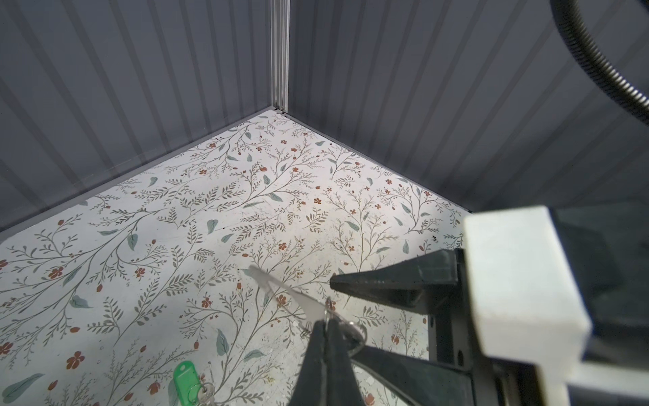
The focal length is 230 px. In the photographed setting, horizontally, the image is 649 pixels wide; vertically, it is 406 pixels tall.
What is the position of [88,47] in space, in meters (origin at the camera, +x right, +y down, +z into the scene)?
(-0.370, -0.229, 0.356)

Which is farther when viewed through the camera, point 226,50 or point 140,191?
point 226,50

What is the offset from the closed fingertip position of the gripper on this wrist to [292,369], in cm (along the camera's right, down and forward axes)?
(-4.0, 15.0, 20.1)

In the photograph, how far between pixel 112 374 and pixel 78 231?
0.23 m

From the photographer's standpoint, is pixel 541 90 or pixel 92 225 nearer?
pixel 92 225

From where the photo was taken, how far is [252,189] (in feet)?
1.60

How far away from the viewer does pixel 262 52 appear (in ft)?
2.10

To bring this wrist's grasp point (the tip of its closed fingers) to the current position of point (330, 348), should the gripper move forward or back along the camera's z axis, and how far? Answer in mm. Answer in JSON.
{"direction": "back", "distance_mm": 18}

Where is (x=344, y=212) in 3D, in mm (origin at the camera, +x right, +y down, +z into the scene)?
(42, 18, 485)

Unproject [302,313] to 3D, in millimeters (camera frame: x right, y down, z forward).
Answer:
(-33, 153, 340)

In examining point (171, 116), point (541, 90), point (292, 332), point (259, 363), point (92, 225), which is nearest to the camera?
point (259, 363)

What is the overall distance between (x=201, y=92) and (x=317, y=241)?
437mm

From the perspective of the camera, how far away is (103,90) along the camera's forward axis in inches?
15.51

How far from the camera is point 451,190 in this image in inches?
24.17

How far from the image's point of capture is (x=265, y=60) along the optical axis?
65.8 centimetres

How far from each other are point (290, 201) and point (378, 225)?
19.0 cm

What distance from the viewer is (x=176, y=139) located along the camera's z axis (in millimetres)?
547

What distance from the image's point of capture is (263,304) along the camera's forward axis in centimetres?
34.1

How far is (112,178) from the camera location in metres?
0.47

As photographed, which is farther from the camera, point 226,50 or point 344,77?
point 344,77

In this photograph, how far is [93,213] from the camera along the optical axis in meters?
0.39

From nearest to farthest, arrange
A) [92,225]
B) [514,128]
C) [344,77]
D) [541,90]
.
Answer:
1. [92,225]
2. [541,90]
3. [514,128]
4. [344,77]

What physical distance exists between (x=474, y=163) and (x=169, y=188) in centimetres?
67.8

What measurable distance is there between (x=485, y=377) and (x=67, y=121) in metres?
0.60

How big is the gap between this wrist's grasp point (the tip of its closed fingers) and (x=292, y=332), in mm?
262

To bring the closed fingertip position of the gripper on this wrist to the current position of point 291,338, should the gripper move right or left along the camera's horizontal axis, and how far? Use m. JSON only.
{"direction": "left", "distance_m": 0.046}

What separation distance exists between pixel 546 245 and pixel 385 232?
412 mm
